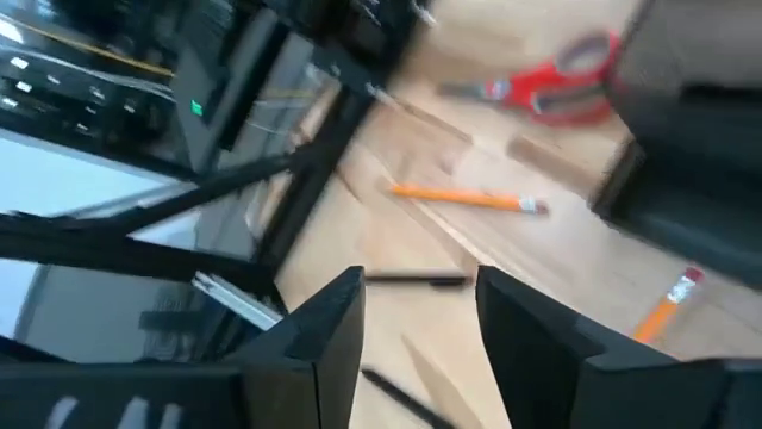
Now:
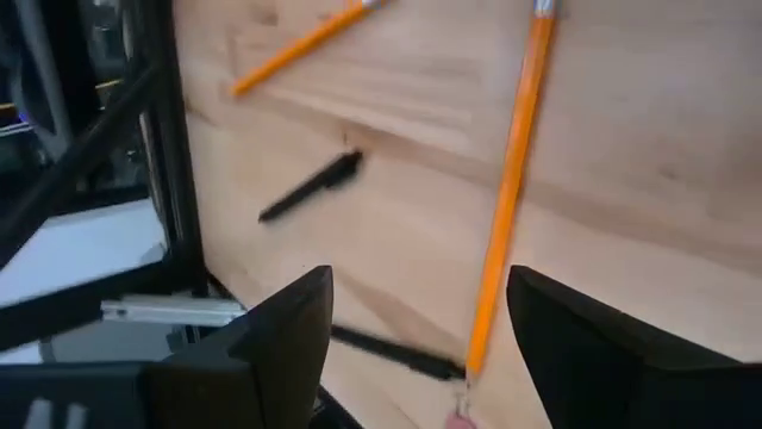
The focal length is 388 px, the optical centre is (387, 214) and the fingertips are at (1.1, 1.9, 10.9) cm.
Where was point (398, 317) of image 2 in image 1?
[440, 391]
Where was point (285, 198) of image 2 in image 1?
[393, 276]
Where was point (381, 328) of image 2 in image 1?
[424, 395]
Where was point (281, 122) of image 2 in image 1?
[418, 228]
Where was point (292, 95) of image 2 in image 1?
[436, 218]
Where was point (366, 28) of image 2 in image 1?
[514, 217]
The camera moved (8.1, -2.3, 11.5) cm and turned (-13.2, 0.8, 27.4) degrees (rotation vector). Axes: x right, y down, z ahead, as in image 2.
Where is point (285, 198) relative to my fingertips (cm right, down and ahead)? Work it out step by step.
Match in image 1: (393, 276)
Lens distortion: small
Without the rotation = (393, 276) rotated by (13.2, -0.8, -27.4) degrees = (394, 181)
Shift in x = 394 - 285 = 109 px
Pixels from centre = 394 - 387 = 7 px
Depth = (focal length * move right - pixels from centre * move ahead) / shift = (388 * 8.1 - 7 * 11.5) / 109 = (3142.8 - 80.5) / 109 = 3062.3 / 109 = 28.1 cm
Right of the camera = (x - centre x) * depth / focal length = (285 - 387) * 28.1 / 388 = -7.4 cm
Down from the camera = (y - centre y) * depth / focal length = (198 - 214) * 28.1 / 388 = -1.2 cm
Offset = (right, down, depth) - fingertips = (-7.4, -1.2, 28.1) - (1.1, 1.9, 10.9) = (-8.5, -3.1, 17.2) cm
If I closed now, would that point be between the fingertips? no
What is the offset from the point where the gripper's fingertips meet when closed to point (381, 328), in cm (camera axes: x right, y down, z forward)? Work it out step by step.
Match in image 1: (424, 395)
Lens distortion: small
Without the rotation = (424, 395) rotated by (13.2, -0.8, -27.4) degrees = (470, 265)
Shift in x = 470 - 381 = 89 px
Pixels from centre = 470 - 387 = 83 px
Depth = (focal length * move right - pixels from centre * move ahead) / shift = (388 * 8.1 - 83 * 11.5) / 89 = (3142.8 - 954.5) / 89 = 2188.3 / 89 = 24.6 cm
Right of the camera = (x - centre x) * depth / focal length = (381 - 387) * 24.6 / 388 = -0.4 cm
Down from the camera = (y - centre y) * depth / focal length = (328 - 214) * 24.6 / 388 = 7.2 cm
Offset = (right, down, depth) - fingertips = (-0.4, 7.2, 24.6) - (1.1, 1.9, 10.9) = (-1.5, 5.3, 13.7) cm
If I closed now, would that point be between the fingertips? no
